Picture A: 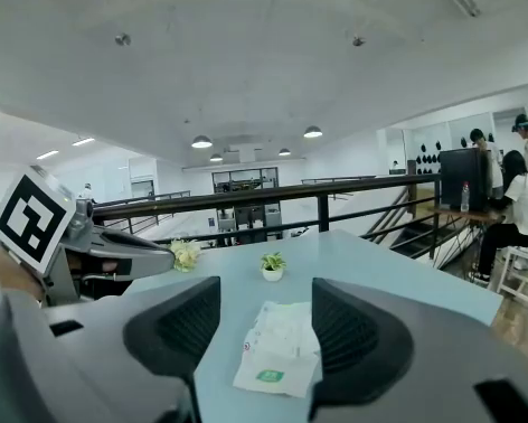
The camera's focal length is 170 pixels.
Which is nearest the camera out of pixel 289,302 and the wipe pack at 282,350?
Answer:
the wipe pack at 282,350
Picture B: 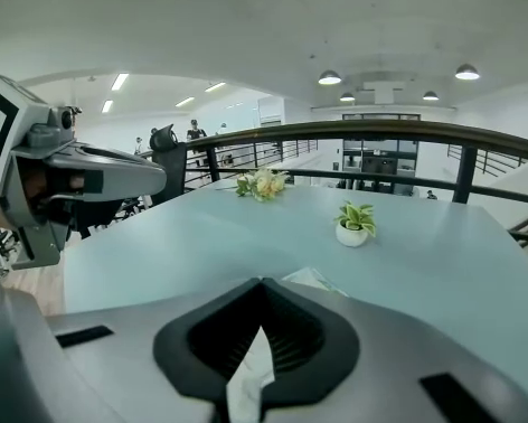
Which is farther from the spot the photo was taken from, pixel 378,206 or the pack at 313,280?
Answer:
pixel 378,206
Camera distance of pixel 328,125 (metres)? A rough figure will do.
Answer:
0.6 metres
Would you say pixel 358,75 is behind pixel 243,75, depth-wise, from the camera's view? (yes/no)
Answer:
yes
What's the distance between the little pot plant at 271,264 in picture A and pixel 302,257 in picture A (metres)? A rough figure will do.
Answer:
0.2 metres
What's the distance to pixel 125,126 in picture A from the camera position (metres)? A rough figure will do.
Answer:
2.7 metres
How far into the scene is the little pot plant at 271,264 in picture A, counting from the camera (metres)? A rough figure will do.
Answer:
0.5 metres
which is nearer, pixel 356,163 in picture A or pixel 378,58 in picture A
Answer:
pixel 378,58 in picture A
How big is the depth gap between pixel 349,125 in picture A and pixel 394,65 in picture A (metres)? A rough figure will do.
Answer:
1.9 metres
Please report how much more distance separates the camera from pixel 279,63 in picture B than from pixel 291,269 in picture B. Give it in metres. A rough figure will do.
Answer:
3.1 metres
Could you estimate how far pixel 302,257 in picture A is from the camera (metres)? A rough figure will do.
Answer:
0.6 metres
